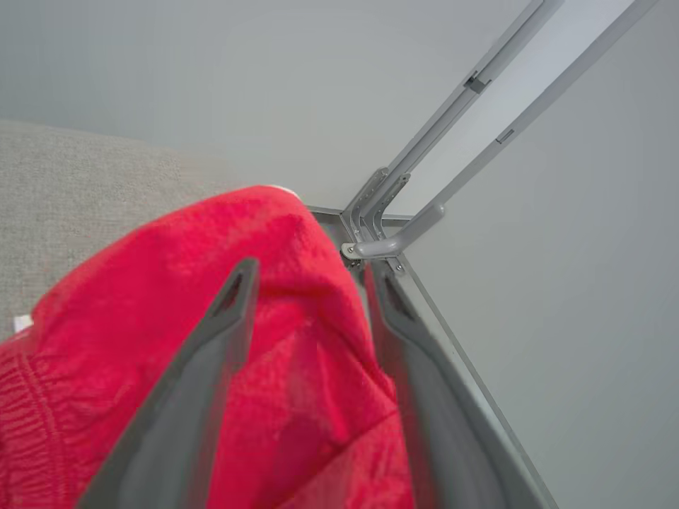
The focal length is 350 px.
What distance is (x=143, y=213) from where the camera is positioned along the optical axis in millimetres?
237

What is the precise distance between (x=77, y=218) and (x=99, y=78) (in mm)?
328

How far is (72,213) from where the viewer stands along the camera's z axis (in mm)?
204

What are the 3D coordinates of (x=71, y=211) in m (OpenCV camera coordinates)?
(-0.168, -0.027, 0.204)

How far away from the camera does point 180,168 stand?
29.3 cm

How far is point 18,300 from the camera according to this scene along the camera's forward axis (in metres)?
0.156

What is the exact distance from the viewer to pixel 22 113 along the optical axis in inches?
16.04

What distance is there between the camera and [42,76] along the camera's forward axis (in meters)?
0.386

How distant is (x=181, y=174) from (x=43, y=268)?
147mm

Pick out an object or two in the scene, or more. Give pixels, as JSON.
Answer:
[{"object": "red garment", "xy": [98, 353]}]

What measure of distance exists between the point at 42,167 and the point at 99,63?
0.905 ft

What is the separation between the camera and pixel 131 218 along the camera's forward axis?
0.743 feet

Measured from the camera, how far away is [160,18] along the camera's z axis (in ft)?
1.295

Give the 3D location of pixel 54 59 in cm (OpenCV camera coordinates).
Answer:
(-34.1, -23.4, 38.0)
